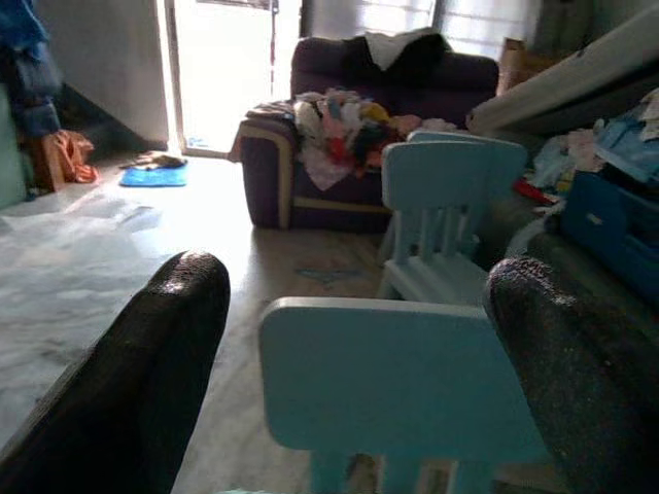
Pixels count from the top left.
- What distance separates pixel (174, 271) from the camera? Round it. Don't use digits.
- nine centimetres
- What distance separates pixel (375, 331) from the camera? Round it. Don't use digits.
- forty-seven centimetres
- What distance separates pixel (578, 385) from the camera? Round it. Don't use digits.
- seven centimetres
- What distance separates pixel (573, 384) from the camera? Round it. Don't use digits.
- seven centimetres
